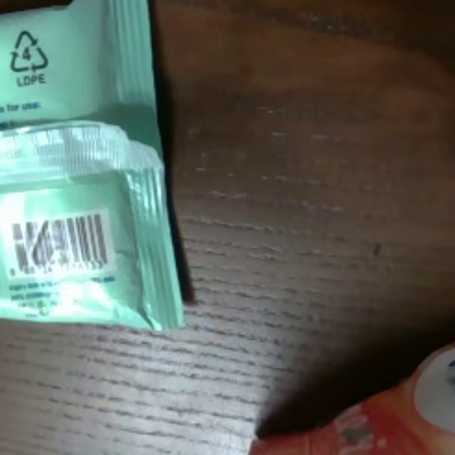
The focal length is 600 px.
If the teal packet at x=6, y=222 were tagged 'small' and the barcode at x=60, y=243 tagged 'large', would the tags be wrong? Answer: yes
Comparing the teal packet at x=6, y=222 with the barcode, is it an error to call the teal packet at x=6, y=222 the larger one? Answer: no
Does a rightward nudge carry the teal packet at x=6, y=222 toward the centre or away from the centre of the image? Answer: toward the centre
